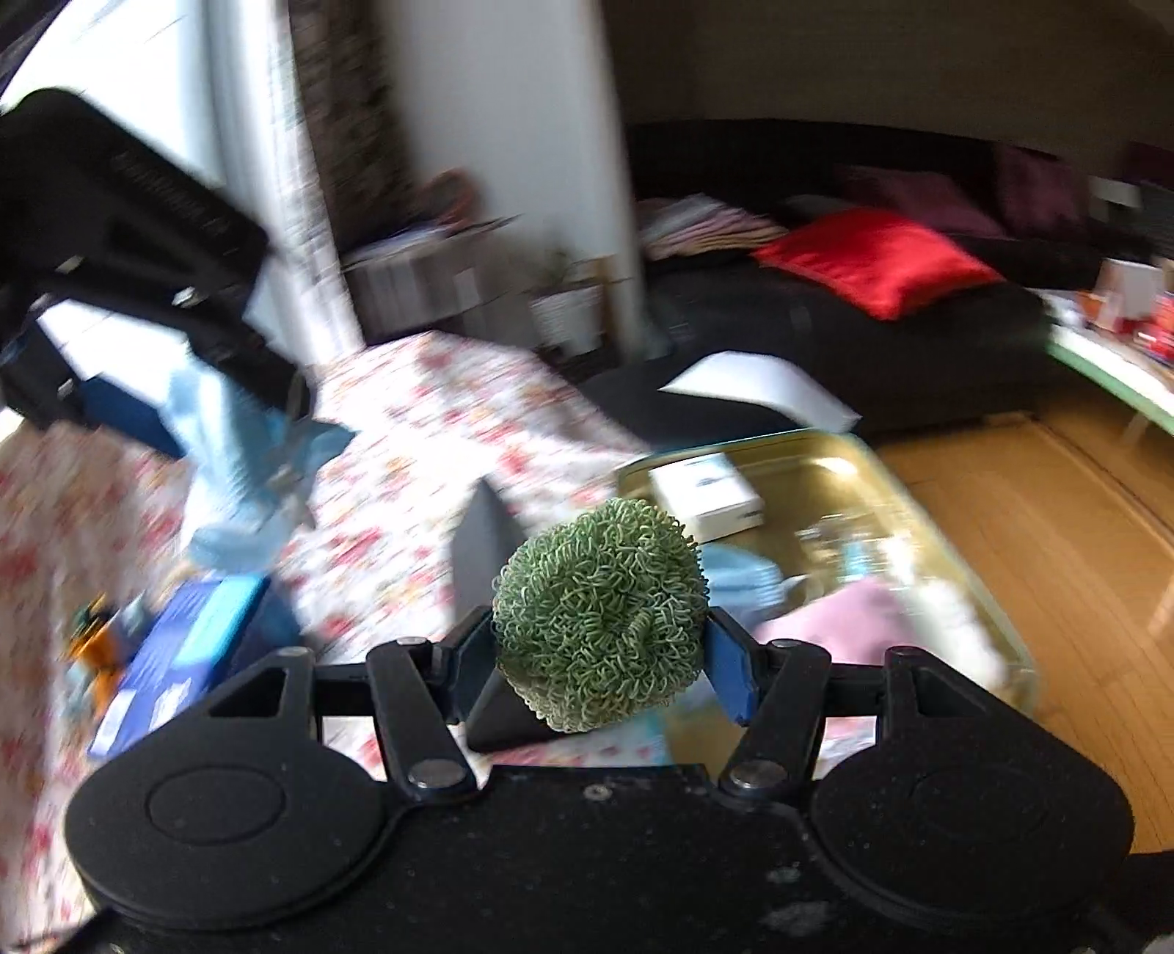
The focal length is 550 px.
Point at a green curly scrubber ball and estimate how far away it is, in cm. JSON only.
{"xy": [599, 617], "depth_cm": 11.4}
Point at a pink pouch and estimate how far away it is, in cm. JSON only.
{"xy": [859, 617], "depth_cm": 23.5}
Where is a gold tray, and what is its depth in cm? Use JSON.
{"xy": [947, 558], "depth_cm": 28.4}
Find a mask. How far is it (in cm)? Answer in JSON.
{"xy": [243, 477], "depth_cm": 12.7}
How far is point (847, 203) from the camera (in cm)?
165.9
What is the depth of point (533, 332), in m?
1.192
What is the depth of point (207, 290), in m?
0.092
